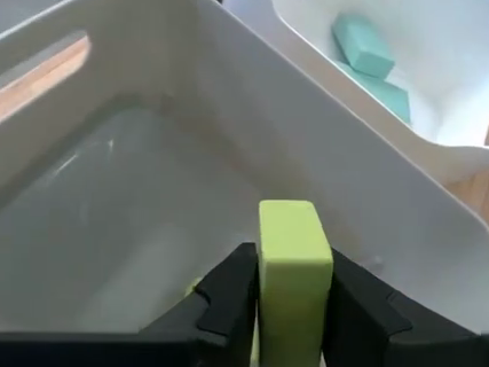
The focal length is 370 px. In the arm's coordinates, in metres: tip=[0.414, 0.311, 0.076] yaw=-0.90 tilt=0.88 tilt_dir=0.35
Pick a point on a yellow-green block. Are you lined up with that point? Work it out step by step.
Yellow-green block: at (294, 275)
Going straight down, the gripper lands at: (288, 262)
Offset right in the picture ≈ -0.012 m
Offset up in the picture ≈ -0.011 m
Picture right, in the arm's axes = (cos(yaw), sin(yaw)) = (cos(-0.90), sin(-0.90)) = (0.622, -0.783)
Picture up, in the arm's axes = (-sin(yaw), cos(yaw)) = (0.783, 0.622)
Move = offset right * picture right + offset up * picture up = -0.012 * (0.622, -0.783) + (-0.011) * (0.783, 0.622) = (-0.016, 0.003) m
Target = tip + move = (0.414, 0.311) + (-0.016, 0.003) = (0.398, 0.314) m
Distance to move = sqrt((-0.016)^2 + 0.003^2) = 0.016 m
Lined up (within 0.02 m)? 0.016 < 0.02, so yes
